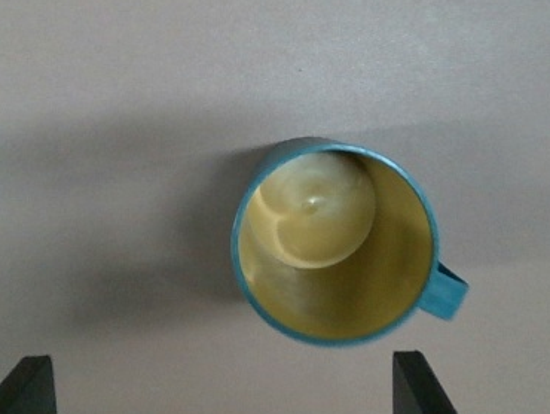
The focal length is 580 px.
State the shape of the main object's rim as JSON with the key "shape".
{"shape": "round"}
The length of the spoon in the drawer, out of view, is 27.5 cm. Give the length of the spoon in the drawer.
27.5 cm
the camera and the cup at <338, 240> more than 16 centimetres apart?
Yes
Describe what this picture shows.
A blue mug with a yellowish interior sits on a plain grey surface, seen from above, with dark gripper fingers at the bottom edge.
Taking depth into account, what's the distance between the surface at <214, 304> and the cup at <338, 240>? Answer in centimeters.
Measured in 3D, the distance from the surface at <214, 304> to the cup at <338, 240> is 8.0 centimetres.
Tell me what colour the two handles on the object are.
There is only one handle visible, and it is blue.
